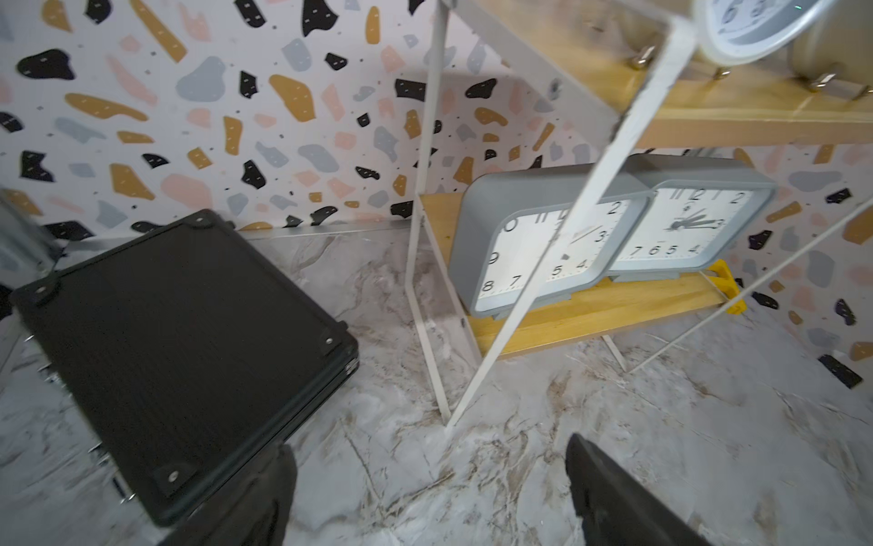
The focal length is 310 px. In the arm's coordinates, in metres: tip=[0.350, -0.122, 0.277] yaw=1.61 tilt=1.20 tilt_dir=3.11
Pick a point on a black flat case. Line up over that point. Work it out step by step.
Black flat case: at (180, 353)
Going straight down, the gripper lands at: (384, 537)
Offset right in the image: about -0.214 m
Offset up in the image: about 0.125 m
Image right, in the arm's axes = (cos(yaw), sin(yaw)) = (cos(1.61), sin(1.61)) = (-0.039, 0.999)
Image up, in the arm's axes = (-sin(yaw), cos(yaw)) = (-0.999, -0.039)
Move = offset right * image right + offset up * image up = -0.214 * (-0.039, 0.999) + 0.125 * (-0.999, -0.039) = (-0.117, -0.219) m
Target = tip + move = (0.350, -0.122) + (-0.117, -0.219) = (0.233, -0.341) m
Distance to move = sqrt((-0.117)^2 + (-0.219)^2) = 0.248 m
Lined up before moving (within 0.02 m)? 0.248 >= 0.02, so no
